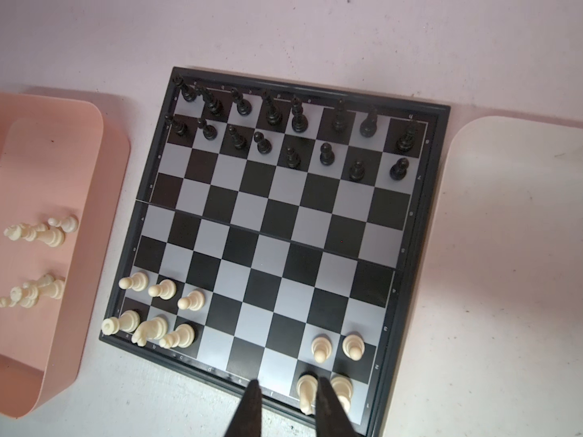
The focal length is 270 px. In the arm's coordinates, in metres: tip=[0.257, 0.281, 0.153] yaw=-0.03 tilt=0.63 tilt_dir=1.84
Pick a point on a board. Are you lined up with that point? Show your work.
Board: pixel (297, 246)
Where the gripper would land, going straight down: (314, 328)
Offset right in the picture: about -0.013 m
Offset up in the picture: about 0.061 m
Picture right, in the arm's axes = (cos(yaw), sin(yaw)) = (cos(-0.03), sin(-0.03)) = (1.000, -0.030)
Picture up, in the arm's axes = (-sin(yaw), cos(yaw)) = (0.030, 1.000)
Move = offset right * picture right + offset up * picture up = -0.013 * (1.000, -0.030) + 0.061 * (0.030, 1.000) = (-0.011, 0.061) m
New position = tip + move = (0.257, 0.281) + (-0.011, 0.061) = (0.246, 0.342) m
Distance to move = sqrt((-0.011)^2 + 0.061^2) = 0.062 m
Lined up (within 0.02 m)? 0.062 >= 0.02, so no
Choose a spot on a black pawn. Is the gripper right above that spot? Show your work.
Black pawn: pixel (263, 144)
Where the gripper would land, going straight down: (314, 328)
Offset right in the picture: about -0.039 m
Offset up in the picture: about 0.140 m
Picture right, in the arm's axes = (cos(yaw), sin(yaw)) = (cos(-0.03), sin(-0.03)) = (1.000, -0.030)
Picture up, in the arm's axes = (-sin(yaw), cos(yaw)) = (0.030, 1.000)
Move = offset right * picture right + offset up * picture up = -0.039 * (1.000, -0.030) + 0.140 * (0.030, 1.000) = (-0.035, 0.141) m
New position = tip + move = (0.257, 0.281) + (-0.035, 0.141) = (0.222, 0.422) m
Distance to move = sqrt((-0.035)^2 + 0.141^2) = 0.145 m
Lined up (within 0.02 m)? 0.145 >= 0.02, so no
